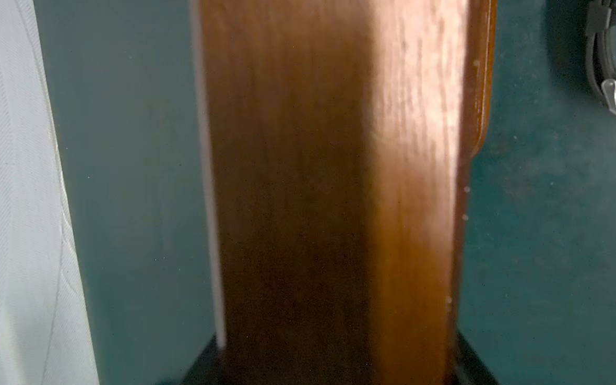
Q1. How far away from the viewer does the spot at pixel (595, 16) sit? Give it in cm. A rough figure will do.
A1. About 12 centimetres.

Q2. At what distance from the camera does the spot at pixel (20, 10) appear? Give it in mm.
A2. It's roughly 357 millimetres from the lens.

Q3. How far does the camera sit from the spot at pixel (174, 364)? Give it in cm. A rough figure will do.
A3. 39 centimetres or so.

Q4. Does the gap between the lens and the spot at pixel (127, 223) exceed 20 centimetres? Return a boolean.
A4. True

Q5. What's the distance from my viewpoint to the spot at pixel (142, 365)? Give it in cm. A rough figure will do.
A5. Its depth is about 42 centimetres.

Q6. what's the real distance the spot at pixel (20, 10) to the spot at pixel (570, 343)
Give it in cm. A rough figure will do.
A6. Around 52 centimetres.

